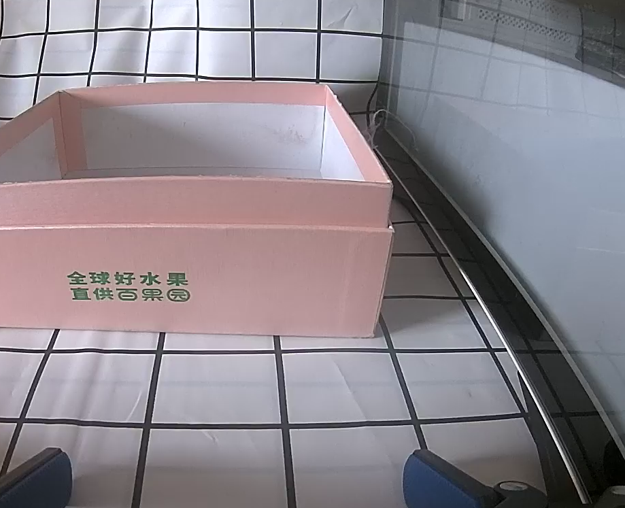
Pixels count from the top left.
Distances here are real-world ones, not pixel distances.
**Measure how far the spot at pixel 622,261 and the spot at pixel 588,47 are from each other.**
approx 6.9 cm

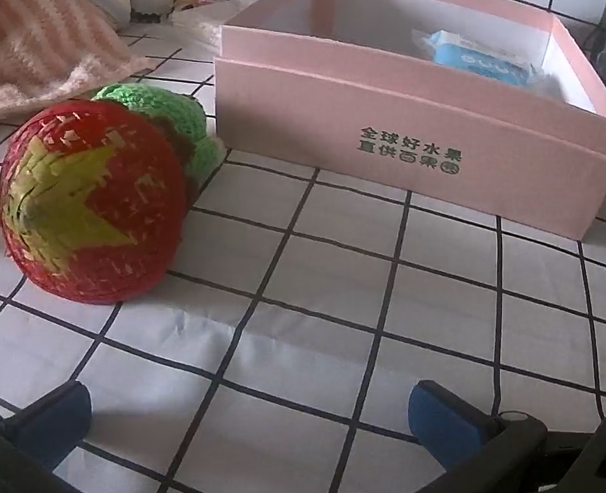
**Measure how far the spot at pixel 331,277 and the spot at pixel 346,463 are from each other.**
approx 7.6 cm

